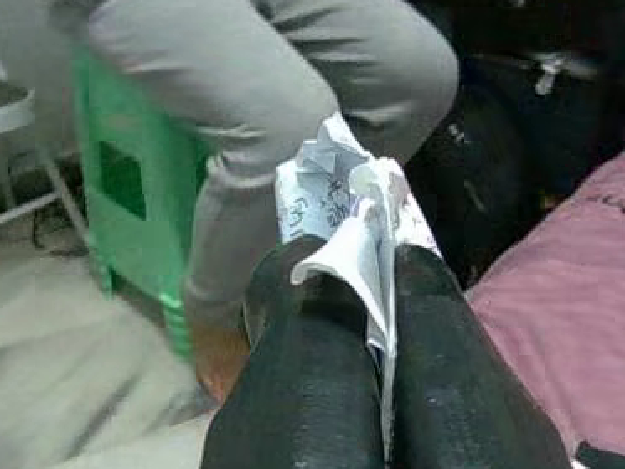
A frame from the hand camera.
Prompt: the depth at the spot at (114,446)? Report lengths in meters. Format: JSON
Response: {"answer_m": 1.022}

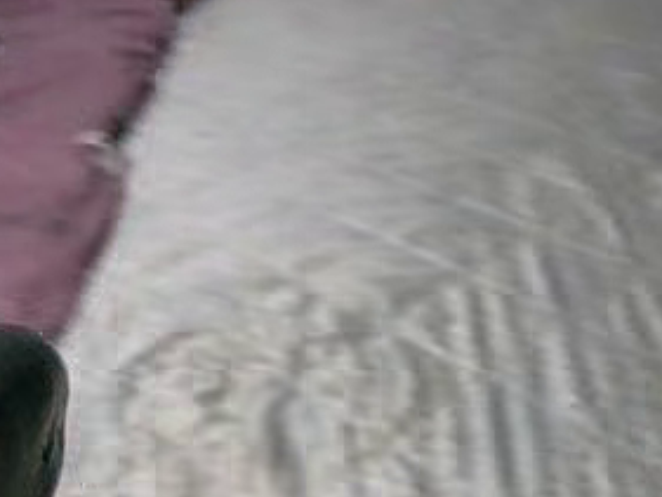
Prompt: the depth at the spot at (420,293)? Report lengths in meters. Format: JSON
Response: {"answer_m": 0.753}

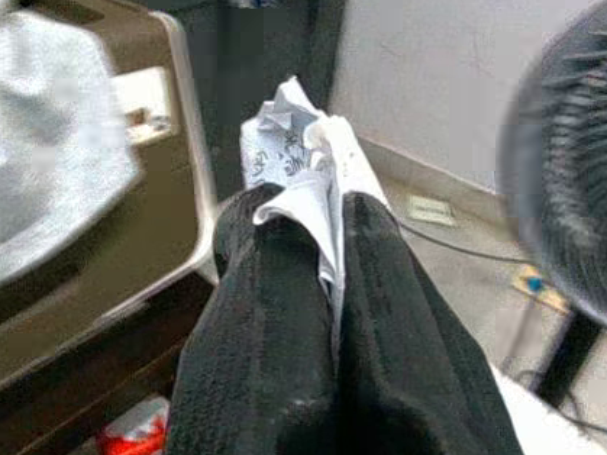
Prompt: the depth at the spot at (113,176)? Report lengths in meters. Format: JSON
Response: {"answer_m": 0.356}

